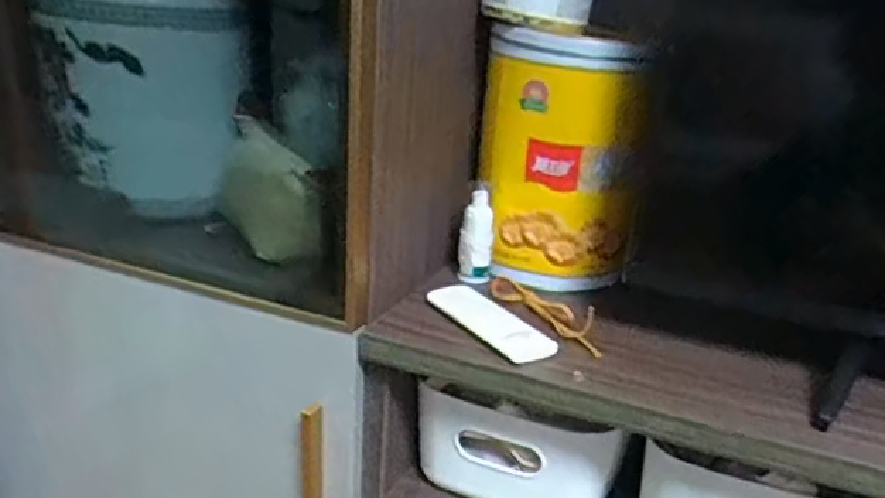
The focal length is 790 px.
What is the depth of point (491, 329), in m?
0.681
